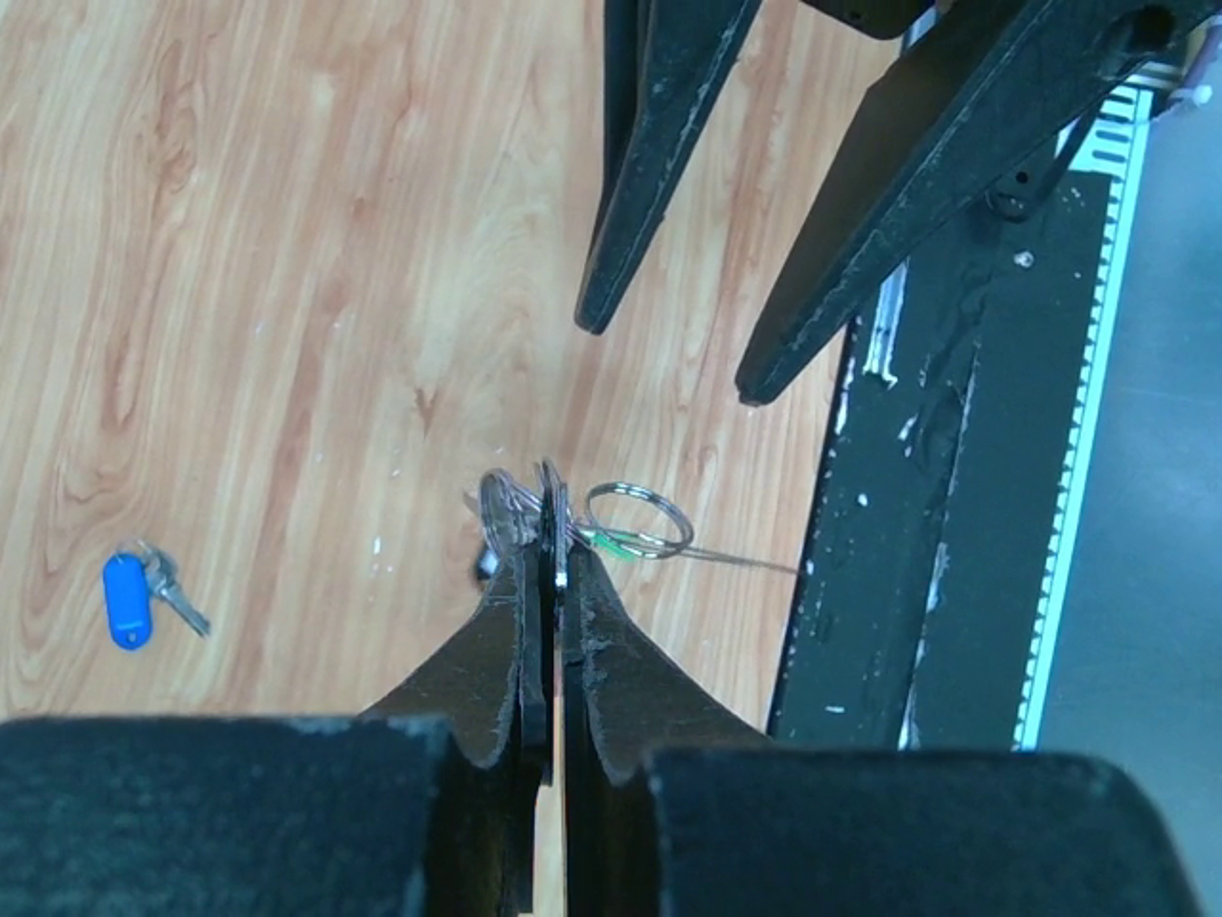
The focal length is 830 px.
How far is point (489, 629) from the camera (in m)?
0.103
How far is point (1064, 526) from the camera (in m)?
0.415
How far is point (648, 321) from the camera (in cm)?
42.7
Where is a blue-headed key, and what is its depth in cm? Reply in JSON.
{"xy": [126, 591], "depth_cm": 41.4}
